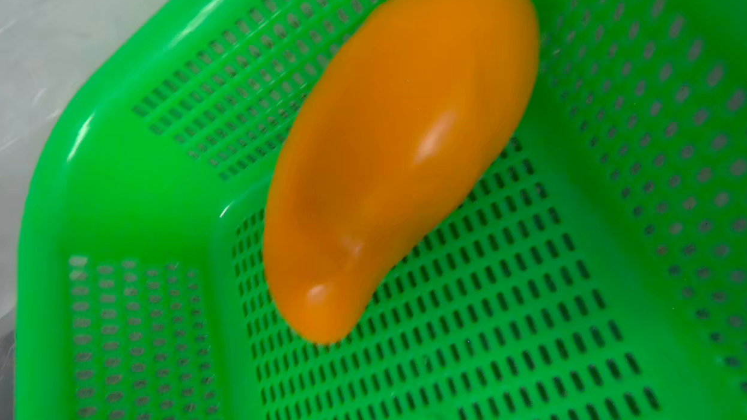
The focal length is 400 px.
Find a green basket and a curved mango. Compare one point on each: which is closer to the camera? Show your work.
Green basket: at (715, 148), depth ≈ 11.0 cm
Curved mango: at (395, 148), depth ≈ 13.7 cm
Comparison: 11.0 < 13.7
Closer to the camera: green basket
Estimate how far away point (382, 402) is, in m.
0.186
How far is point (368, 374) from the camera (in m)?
0.190
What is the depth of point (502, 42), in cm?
13.0
